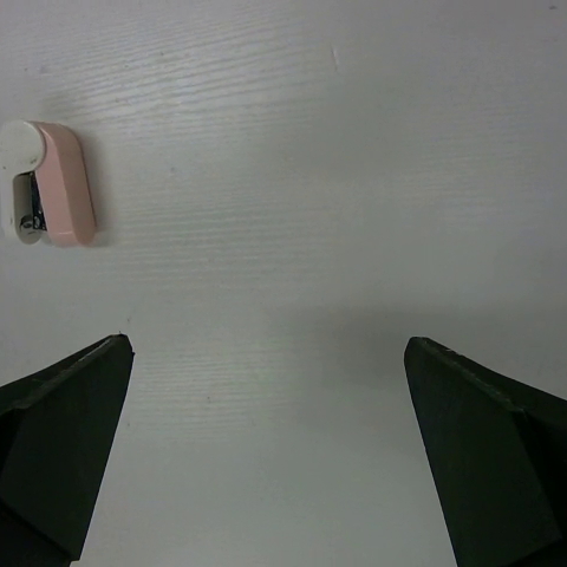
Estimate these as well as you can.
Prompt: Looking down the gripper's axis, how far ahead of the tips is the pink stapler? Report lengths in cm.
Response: 11.0

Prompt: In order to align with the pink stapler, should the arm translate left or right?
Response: left

